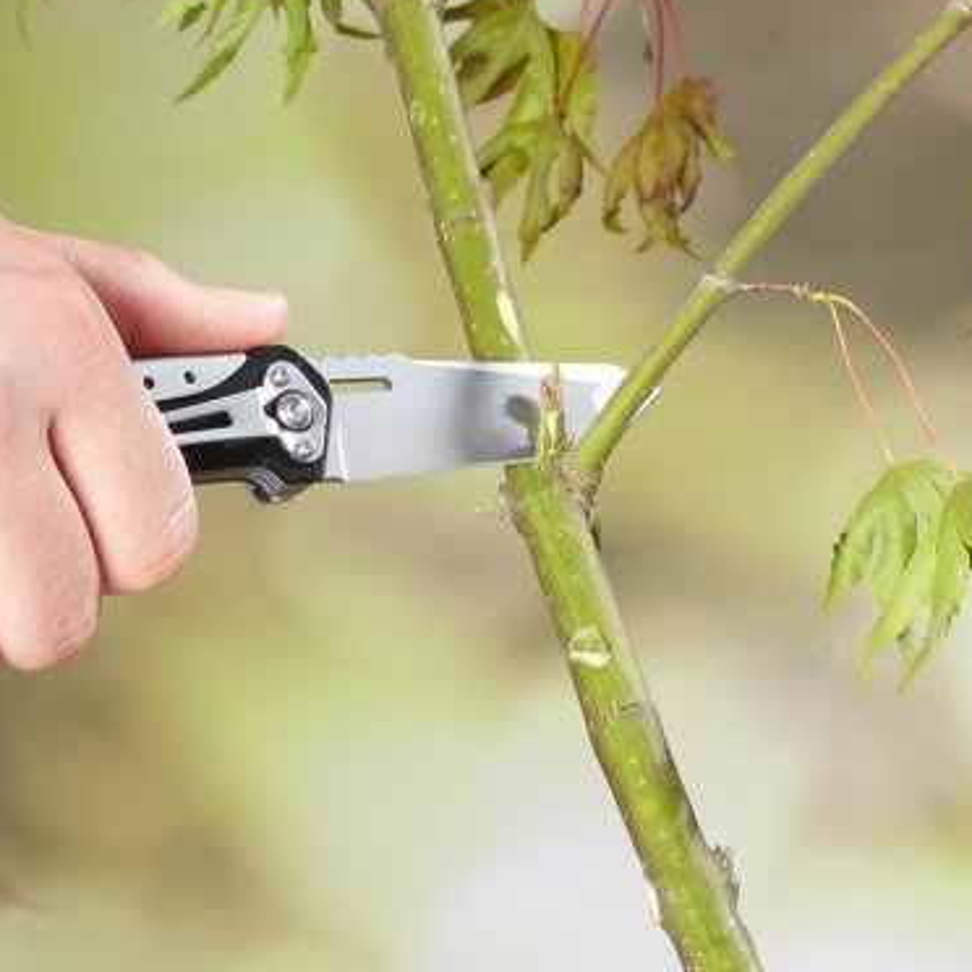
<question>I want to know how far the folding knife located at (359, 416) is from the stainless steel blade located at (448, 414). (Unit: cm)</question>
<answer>approx 1.8 centimetres</answer>
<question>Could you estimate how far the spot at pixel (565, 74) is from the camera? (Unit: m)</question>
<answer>Around 0.892 metres.</answer>
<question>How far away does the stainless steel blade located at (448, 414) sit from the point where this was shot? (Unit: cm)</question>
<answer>Depth: 71.0 centimetres.</answer>
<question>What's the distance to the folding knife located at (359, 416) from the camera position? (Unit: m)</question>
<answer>Maybe 0.707 metres.</answer>
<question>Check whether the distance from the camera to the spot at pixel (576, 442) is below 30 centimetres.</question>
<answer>no</answer>
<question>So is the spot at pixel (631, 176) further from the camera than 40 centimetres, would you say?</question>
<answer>yes</answer>
